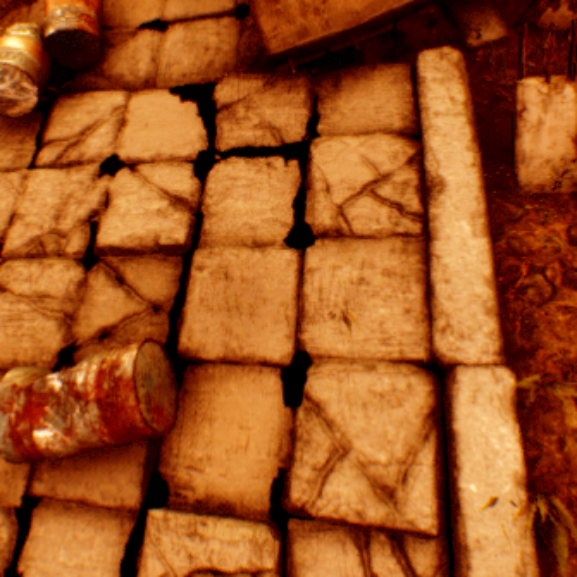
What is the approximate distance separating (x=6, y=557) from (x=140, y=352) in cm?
157

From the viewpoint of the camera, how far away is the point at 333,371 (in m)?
3.51

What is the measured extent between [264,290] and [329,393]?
792 mm

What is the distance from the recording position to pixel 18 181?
4.60 metres

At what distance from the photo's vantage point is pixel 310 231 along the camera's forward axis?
3884mm

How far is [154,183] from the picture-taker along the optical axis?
4317mm

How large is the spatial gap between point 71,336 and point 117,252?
688mm

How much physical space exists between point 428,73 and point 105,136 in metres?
2.75

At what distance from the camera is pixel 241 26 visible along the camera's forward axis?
494 centimetres

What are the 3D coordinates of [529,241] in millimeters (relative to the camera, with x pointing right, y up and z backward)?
(1581, 338, -3770)

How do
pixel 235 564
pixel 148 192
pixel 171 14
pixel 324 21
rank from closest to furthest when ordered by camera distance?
pixel 235 564 → pixel 324 21 → pixel 148 192 → pixel 171 14

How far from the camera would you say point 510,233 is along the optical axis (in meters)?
3.81

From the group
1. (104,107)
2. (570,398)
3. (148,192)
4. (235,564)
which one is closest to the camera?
(235,564)

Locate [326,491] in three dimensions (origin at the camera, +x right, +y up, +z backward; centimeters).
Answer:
(19, -106, -325)

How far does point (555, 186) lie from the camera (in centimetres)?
383

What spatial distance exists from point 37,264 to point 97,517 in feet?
6.06

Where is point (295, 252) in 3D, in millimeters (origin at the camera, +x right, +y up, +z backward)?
(37, 273, -3836)

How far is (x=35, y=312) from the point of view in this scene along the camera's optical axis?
404 cm

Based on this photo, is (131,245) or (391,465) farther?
(131,245)

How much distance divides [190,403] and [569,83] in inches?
126

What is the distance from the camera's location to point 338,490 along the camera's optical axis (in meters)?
3.24

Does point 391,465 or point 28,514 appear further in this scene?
point 28,514

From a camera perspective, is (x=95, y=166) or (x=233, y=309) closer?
(x=233, y=309)
